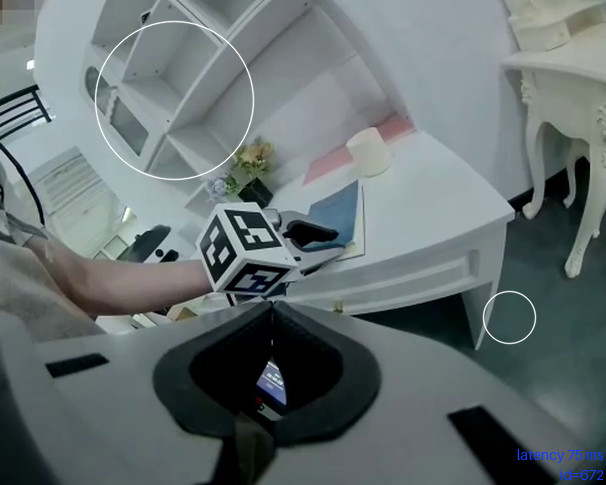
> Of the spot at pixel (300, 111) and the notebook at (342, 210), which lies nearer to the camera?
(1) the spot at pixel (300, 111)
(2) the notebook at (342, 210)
2
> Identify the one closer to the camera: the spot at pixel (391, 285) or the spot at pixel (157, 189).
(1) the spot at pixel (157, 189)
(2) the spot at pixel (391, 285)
2
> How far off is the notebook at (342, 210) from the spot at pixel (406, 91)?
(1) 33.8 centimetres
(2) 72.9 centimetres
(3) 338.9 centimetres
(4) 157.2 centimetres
1
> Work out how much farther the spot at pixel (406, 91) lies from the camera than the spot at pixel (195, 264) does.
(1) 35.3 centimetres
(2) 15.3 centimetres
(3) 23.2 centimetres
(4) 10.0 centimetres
4
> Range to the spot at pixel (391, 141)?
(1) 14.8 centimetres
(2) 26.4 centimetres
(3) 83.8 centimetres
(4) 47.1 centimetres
4
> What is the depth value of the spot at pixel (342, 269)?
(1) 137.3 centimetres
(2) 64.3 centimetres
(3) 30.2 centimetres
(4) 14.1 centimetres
3
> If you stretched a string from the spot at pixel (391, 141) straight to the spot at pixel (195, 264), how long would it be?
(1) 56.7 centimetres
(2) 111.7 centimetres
1
